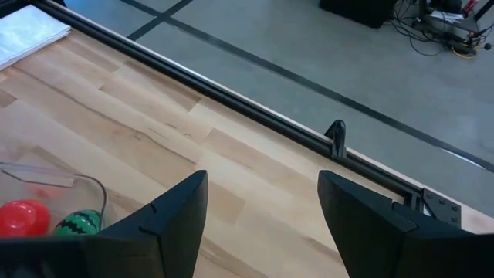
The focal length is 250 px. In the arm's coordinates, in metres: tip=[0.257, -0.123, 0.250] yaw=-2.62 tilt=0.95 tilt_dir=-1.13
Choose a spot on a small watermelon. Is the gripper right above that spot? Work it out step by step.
Small watermelon: at (79, 223)
Going straight down, the gripper lands at: (232, 261)
Error right in the image ≈ -0.172 m
Error up in the image ≈ 0.025 m
Image right, in the arm's axes = (cos(yaw), sin(yaw)) = (cos(-2.62), sin(-2.62)) = (-0.867, -0.498)
Image up, in the arm's axes = (-sin(yaw), cos(yaw)) = (0.498, -0.867)
Move = error right × image right + error up × image up = -0.172 × (-0.867, -0.498) + 0.025 × (0.498, -0.867) = (0.162, 0.064) m
Target = tip + move = (0.257, -0.123) + (0.162, 0.064) = (0.419, -0.059) m
Distance to move = √(0.162² + 0.064²) = 0.174 m
Lined up (within 0.02 m)? 0.174 ≥ 0.02, so no
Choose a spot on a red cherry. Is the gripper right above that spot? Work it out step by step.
Red cherry: at (25, 213)
Going straight down, the gripper lands at: (232, 261)
Error right in the image ≈ -0.245 m
Error up in the image ≈ 0.039 m
Image right, in the arm's axes = (cos(yaw), sin(yaw)) = (cos(-2.62), sin(-2.62)) = (-0.867, -0.498)
Image up, in the arm's axes = (-sin(yaw), cos(yaw)) = (0.498, -0.867)
Move = error right × image right + error up × image up = -0.245 × (-0.867, -0.498) + 0.039 × (0.498, -0.867) = (0.232, 0.088) m
Target = tip + move = (0.257, -0.123) + (0.232, 0.088) = (0.489, -0.035) m
Distance to move = √(0.232² + 0.088²) = 0.248 m
Lined up (within 0.02 m)? 0.248 ≥ 0.02, so no
